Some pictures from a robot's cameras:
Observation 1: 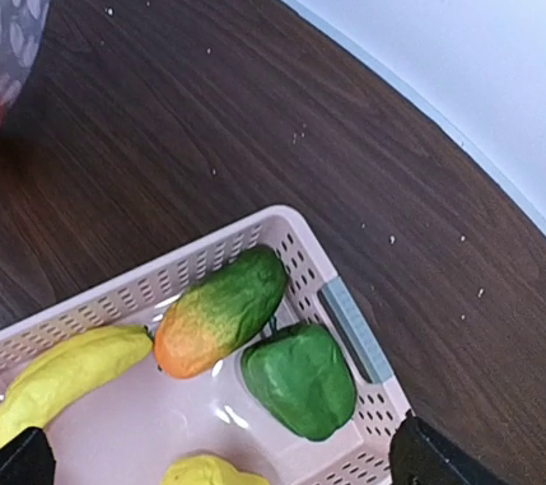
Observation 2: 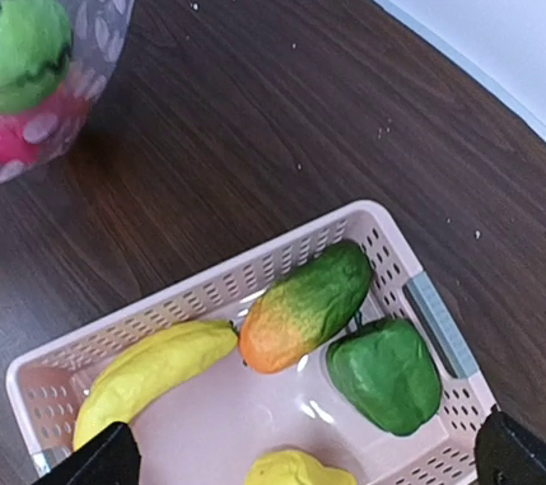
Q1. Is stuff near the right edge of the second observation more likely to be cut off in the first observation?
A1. No

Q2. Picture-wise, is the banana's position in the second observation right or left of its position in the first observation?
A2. Right

